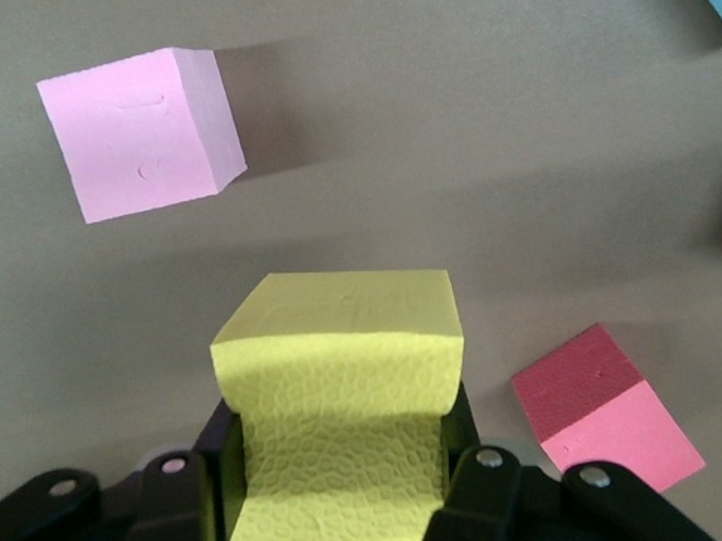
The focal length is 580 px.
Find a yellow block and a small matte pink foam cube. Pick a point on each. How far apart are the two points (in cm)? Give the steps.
Yellow block: pixel (339, 362), depth ≈ 13.2 cm
Small matte pink foam cube: pixel (143, 124), depth ≈ 23.6 cm
Difference in the image plane ≈ 11.1 cm
Depth difference = 23.6 − 13.2 = 10.4 cm
Distance = √(difference in the image plane² + depth difference²) = √(11.1² + 10.4²) = 15.2 cm
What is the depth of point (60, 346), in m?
0.321
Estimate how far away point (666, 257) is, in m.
0.312
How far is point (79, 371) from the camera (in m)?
0.325
